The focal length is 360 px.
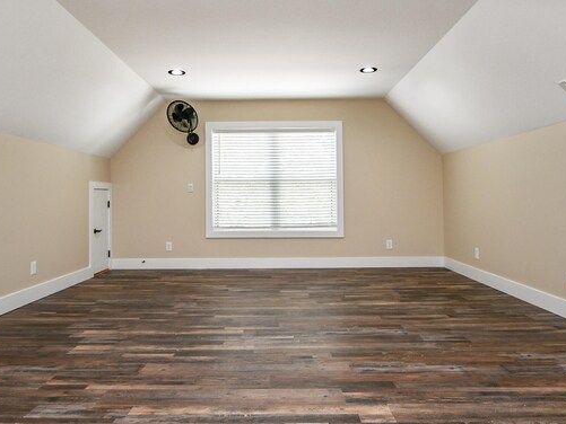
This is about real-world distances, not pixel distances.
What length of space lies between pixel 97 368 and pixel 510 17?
365cm

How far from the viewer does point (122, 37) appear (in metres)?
3.19

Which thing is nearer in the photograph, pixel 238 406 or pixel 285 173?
pixel 238 406

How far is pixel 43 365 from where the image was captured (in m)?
2.17

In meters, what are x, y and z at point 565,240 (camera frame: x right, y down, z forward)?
(2.40, 0.24, 3.13)

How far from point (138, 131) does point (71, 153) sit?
1.17 meters

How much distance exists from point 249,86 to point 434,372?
3.79 m

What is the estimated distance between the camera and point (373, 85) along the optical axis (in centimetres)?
469

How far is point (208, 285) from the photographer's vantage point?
14.2ft

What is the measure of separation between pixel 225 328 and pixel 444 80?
11.0ft

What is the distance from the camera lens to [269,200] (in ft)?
17.8

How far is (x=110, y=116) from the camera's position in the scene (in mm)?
4388

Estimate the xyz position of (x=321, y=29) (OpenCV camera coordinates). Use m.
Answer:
(0.33, -1.58, 3.13)

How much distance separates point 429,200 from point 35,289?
5.16 meters

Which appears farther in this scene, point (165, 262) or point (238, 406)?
point (165, 262)

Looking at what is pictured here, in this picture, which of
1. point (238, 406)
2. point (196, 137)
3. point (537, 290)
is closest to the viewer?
point (238, 406)

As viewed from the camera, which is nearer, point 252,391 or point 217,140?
point 252,391

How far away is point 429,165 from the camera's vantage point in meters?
5.45

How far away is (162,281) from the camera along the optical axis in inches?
179

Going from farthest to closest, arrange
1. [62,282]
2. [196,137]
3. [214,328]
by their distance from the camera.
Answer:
[196,137] → [62,282] → [214,328]

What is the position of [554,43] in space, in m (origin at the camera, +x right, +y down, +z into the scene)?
(1.89, -1.18, 2.57)

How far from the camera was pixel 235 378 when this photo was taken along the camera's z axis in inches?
80.3

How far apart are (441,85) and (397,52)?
704mm
